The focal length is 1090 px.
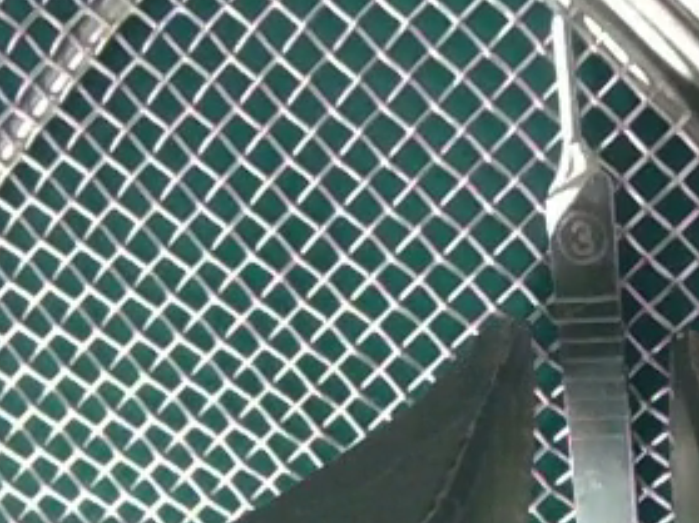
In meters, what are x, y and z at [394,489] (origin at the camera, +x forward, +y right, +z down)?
(0.090, 0.004, 0.018)

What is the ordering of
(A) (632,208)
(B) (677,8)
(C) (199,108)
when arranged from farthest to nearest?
(C) (199,108) → (A) (632,208) → (B) (677,8)

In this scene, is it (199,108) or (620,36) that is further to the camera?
(199,108)

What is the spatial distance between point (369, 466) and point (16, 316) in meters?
0.11

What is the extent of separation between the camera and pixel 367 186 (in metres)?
0.16

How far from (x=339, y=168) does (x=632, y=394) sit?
0.05m

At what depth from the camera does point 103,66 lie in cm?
16.7

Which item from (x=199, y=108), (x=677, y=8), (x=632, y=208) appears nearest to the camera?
(x=677, y=8)

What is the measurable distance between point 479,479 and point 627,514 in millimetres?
67

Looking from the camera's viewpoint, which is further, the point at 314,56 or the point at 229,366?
the point at 229,366

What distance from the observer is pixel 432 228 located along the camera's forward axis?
157 mm

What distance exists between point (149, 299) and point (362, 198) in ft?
0.13

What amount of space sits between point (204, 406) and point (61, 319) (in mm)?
26

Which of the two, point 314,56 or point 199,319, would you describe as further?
point 199,319

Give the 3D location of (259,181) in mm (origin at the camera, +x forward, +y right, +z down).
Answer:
(166, -12, -12)

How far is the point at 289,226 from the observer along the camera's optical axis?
0.544 ft

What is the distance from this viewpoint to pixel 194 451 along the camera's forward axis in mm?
184

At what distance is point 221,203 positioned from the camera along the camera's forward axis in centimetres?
16.9

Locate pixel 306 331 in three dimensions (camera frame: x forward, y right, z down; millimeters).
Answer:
(171, -6, 11)

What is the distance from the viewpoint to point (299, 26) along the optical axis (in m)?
0.15

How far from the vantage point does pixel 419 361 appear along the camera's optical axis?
0.542 feet

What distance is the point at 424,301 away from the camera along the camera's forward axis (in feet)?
0.53
